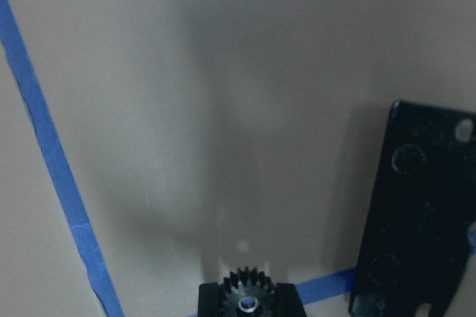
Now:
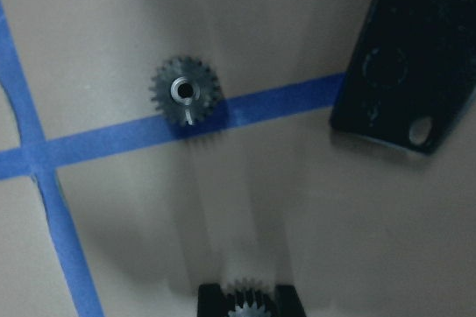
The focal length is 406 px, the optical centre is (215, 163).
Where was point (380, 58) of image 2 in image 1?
[381, 264]
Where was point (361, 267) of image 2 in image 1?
out of view
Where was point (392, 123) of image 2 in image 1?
[398, 310]
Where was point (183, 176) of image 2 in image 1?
out of view
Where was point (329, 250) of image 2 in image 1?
out of view
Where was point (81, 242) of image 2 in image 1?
out of view
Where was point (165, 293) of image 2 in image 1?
out of view
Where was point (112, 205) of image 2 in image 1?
out of view
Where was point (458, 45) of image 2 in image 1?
[438, 252]
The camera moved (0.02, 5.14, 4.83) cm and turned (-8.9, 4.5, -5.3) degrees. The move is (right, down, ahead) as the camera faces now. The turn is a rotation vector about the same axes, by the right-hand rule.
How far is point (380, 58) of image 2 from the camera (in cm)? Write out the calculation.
In image 1: (381, 264)
Lens distortion: small
Corrected for the turn = (381, 264) rotated by (8.9, -4.5, 5.3) degrees = (334, 210)
Parallax in y = 210 − 58 = 152 px
Pixels from centre = 210 − 163 = 47 px
Depth = (focal length × move down − pixels from centre × move ahead) ÷ parallax = (406 × 5.14 − 47 × 4.83) ÷ 152 = (2086.84 − 227.01) ÷ 152 = 1859.83 ÷ 152 = 12.2 cm
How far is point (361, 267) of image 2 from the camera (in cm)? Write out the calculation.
In image 1: out of view, so can't triangulate
Depth ≈ 14.9 cm
